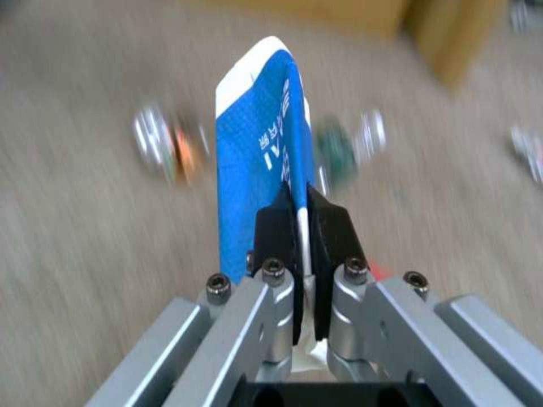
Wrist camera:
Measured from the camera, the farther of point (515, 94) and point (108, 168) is point (515, 94).
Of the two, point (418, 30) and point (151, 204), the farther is point (418, 30).
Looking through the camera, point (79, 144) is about 39.9 cm away.
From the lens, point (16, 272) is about 29.3 cm away.
